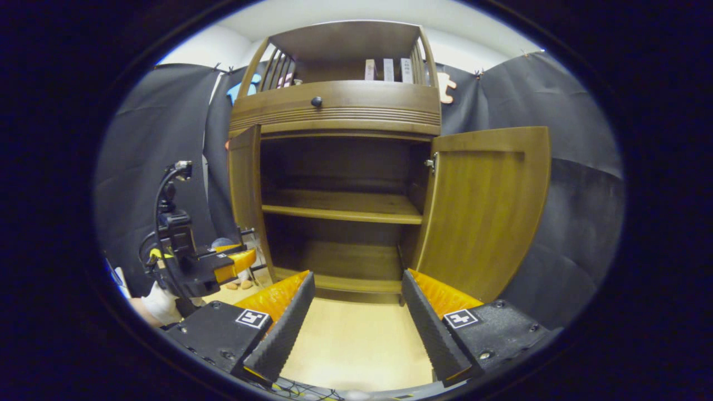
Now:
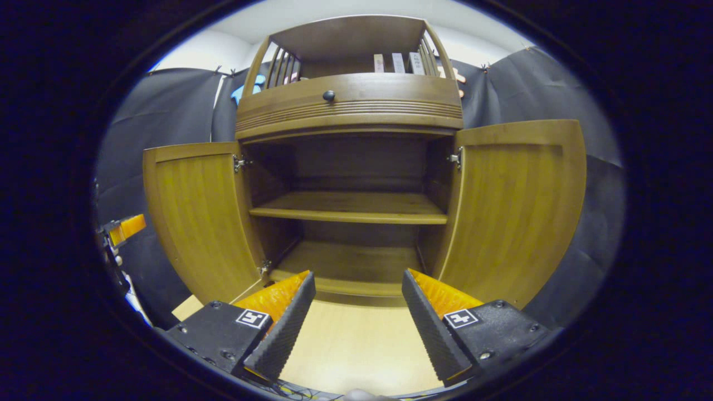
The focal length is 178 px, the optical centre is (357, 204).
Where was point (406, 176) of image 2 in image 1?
[389, 179]
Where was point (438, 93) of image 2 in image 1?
[420, 101]
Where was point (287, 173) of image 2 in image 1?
[275, 172]
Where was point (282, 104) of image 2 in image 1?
[274, 107]
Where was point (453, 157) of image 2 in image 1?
[429, 162]
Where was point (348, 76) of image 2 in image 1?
[337, 83]
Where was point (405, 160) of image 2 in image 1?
[388, 163]
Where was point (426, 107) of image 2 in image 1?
[406, 115]
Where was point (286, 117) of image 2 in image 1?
[277, 120]
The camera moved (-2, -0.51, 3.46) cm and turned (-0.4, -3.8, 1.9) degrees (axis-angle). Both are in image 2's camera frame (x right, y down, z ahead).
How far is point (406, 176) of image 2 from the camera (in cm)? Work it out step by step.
Same point in image 1: (389, 179)
Lens distortion: small
Corrected for the turn = (389, 179) rotated by (0.4, 3.8, -1.9) degrees = (401, 176)
Disparity in x = 401 - 406 = -5 px, too small to triangulate
Depth by eye: about 72.5 cm
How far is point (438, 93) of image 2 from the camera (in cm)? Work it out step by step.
Same point in image 1: (420, 101)
Lens distortion: too large to triangulate
Depth by eye: about 30.0 cm
